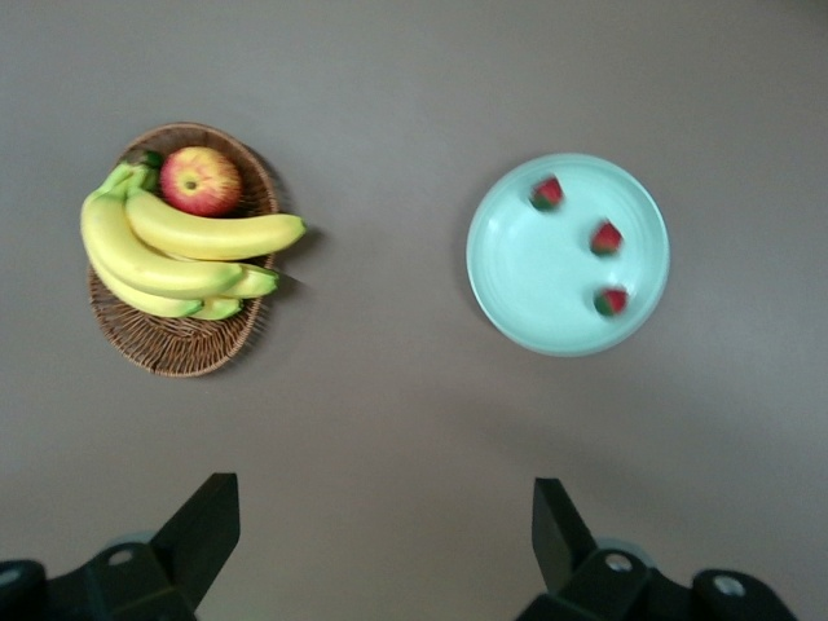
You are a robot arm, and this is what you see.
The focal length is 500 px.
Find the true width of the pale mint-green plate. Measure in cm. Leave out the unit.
20
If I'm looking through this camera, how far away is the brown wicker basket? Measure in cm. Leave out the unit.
58
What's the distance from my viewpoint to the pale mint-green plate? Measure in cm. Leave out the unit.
53
